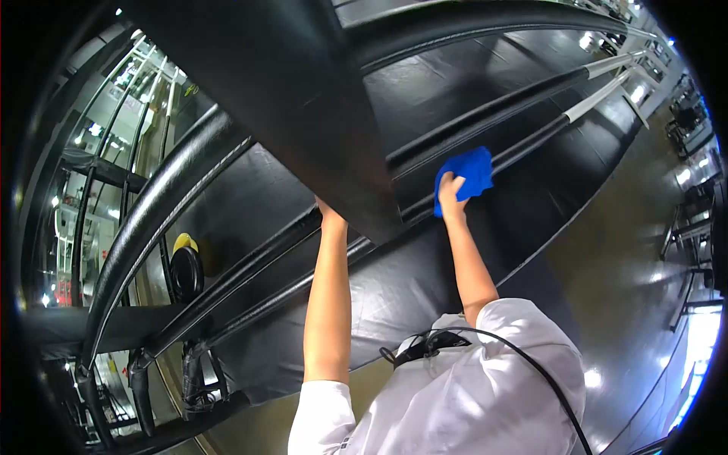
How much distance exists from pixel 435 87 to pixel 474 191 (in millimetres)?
1084

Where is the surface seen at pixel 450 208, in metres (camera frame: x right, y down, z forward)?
(0.180, -0.073, 0.527)

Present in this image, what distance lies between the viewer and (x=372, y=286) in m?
1.12

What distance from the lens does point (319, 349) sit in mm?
344

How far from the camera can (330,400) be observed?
0.29 metres

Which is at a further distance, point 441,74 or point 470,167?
point 441,74

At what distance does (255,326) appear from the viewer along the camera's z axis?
43.28 inches

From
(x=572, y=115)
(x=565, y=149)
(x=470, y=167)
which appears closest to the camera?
(x=470, y=167)

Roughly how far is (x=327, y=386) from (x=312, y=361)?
0.05 meters

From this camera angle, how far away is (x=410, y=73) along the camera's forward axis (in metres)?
1.30

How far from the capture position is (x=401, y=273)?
113.3 centimetres

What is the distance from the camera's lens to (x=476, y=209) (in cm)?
142.6

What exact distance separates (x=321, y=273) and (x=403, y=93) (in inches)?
52.67

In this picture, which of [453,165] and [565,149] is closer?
[453,165]

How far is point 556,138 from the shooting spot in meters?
1.09

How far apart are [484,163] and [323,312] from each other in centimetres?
47.2

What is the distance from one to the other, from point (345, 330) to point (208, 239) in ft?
4.93

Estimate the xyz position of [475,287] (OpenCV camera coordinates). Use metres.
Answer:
(0.223, 0.106, 0.474)

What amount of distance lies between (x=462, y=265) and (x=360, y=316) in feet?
2.37

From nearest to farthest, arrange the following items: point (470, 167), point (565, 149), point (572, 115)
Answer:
1. point (470, 167)
2. point (572, 115)
3. point (565, 149)

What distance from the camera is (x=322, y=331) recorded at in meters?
0.36

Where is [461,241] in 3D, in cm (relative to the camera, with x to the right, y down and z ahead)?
(20.2, 0.4, 51.5)
